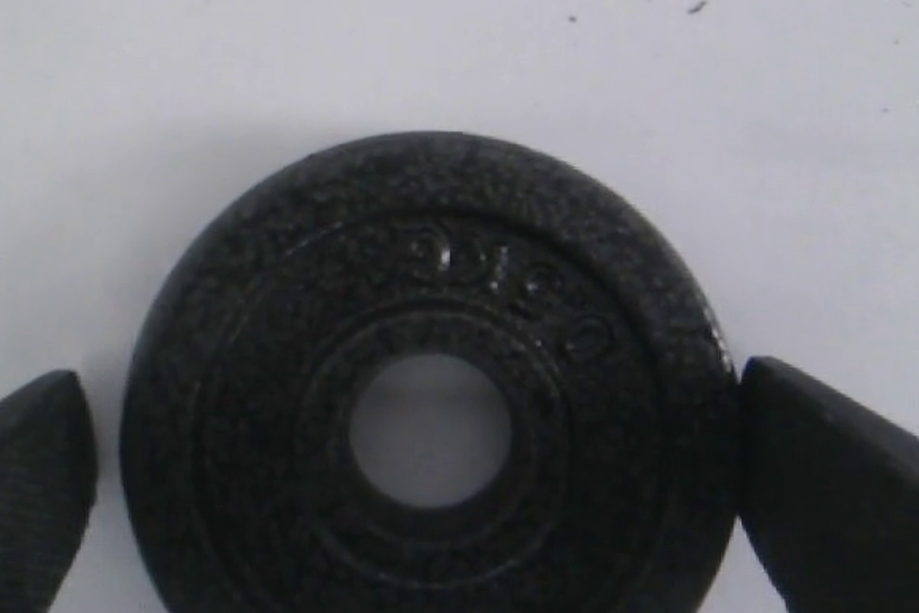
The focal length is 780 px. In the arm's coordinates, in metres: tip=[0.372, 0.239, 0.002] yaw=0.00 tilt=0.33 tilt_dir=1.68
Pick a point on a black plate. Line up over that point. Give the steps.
Black plate: pixel (430, 403)
Spot straight below the gripper: (419, 430)
Error right in the picture ≈ 0.001 m
Error up in the picture ≈ 0.005 m
Picture right, in the arm's axes = (cos(yaw), sin(yaw)) = (cos(0.00), sin(0.00)) = (1.000, 0.000)
Picture up, in the arm's axes = (-sin(yaw), cos(yaw)) = (0.000, 1.000)
Move = error right · picture right + error up · picture up = 0.001 · (1.000, 0.000) + 0.005 · (0.000, 1.000) = (0.001, 0.005) m
Goal = tip + move = (0.372, 0.239) + (0.001, 0.005) = (0.373, 0.244) m
Distance to move = √(0.001² + 0.005²) = 0.005 m
Lined up before moving (within 0.02 m)? 0.005 < 0.02, so yes
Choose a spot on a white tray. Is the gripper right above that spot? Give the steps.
White tray: pixel (381, 8)
Spot straight below the gripper: (419, 430)
Error right in the picture ≈ -0.007 m
Error up in the picture ≈ 0.065 m
Picture right, in the arm's axes = (cos(yaw), sin(yaw)) = (cos(0.00), sin(0.00)) = (1.000, 0.000)
Picture up, in the arm's axes = (-sin(yaw), cos(yaw)) = (0.000, 1.000)
Move = error right · picture right + error up · picture up = -0.007 · (1.000, 0.000) + 0.065 · (0.000, 1.000) = (-0.007, 0.065) m
Goal = tip + move = (0.372, 0.239) + (-0.007, 0.065) = (0.365, 0.304) m
Distance to move = √((-0.007)² + 0.065²) = 0.065 m
Lined up (within 0.02 m)? 0.065 ≥ 0.02, so no
